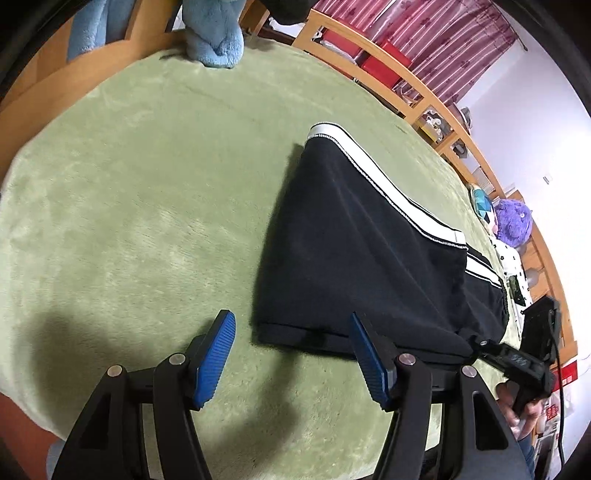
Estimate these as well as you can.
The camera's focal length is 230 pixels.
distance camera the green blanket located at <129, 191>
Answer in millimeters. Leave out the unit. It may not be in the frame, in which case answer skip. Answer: 131
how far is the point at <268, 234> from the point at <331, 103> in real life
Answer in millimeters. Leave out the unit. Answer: 484
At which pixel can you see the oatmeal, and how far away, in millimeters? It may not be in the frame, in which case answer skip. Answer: skip
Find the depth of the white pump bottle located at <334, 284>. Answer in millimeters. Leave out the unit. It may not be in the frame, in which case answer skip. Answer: skip
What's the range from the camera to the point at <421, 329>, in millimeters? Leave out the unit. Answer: 181
